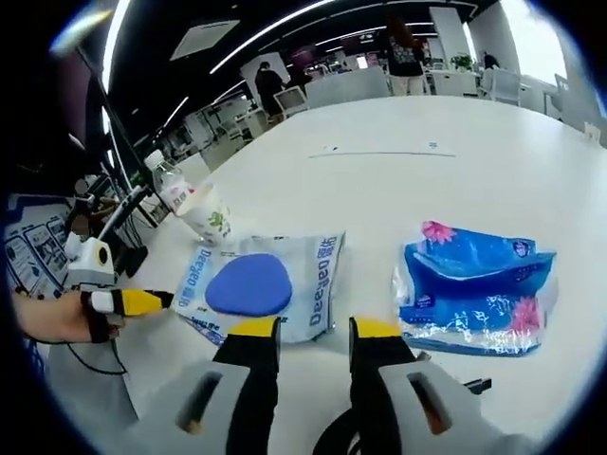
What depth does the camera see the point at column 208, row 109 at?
4.121m.
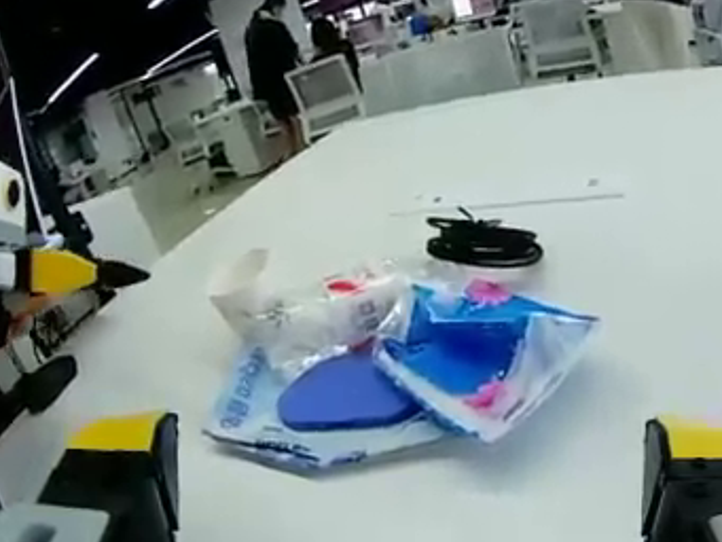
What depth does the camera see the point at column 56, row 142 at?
4.618m.
